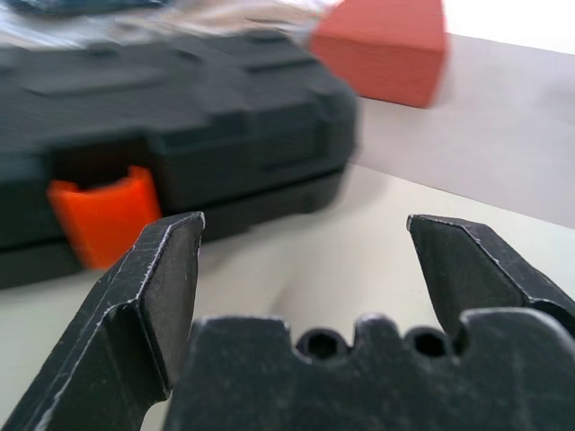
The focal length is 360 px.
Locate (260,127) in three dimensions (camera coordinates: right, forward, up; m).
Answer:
(-0.009, 0.139, 0.033)

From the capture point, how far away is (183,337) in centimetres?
7.4

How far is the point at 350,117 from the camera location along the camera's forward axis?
0.160 m

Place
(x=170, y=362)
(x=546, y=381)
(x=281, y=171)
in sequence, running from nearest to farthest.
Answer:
(x=546, y=381) → (x=170, y=362) → (x=281, y=171)

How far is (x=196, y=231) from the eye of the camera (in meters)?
0.097

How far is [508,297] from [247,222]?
0.116m

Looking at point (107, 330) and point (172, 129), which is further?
point (172, 129)

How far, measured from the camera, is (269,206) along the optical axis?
0.532 feet

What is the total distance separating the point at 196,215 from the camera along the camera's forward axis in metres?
0.098

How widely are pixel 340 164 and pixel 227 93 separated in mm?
61

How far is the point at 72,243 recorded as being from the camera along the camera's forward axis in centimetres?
13.0

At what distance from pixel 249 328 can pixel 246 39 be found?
20.5 centimetres

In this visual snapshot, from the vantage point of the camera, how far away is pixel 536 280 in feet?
0.203

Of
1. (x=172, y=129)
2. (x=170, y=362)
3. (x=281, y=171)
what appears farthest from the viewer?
(x=281, y=171)

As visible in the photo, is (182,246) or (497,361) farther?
(182,246)

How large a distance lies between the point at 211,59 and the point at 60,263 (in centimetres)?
12.3

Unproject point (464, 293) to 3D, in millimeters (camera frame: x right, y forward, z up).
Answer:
(38, 76, -17)

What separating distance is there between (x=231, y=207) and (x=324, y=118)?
0.179 ft

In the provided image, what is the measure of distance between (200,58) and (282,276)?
12.2 centimetres

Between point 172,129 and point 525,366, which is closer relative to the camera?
point 525,366

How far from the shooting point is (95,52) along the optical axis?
0.630ft

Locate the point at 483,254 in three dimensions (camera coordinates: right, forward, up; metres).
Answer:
(0.039, 0.069, -0.008)

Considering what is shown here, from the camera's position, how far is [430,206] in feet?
0.669
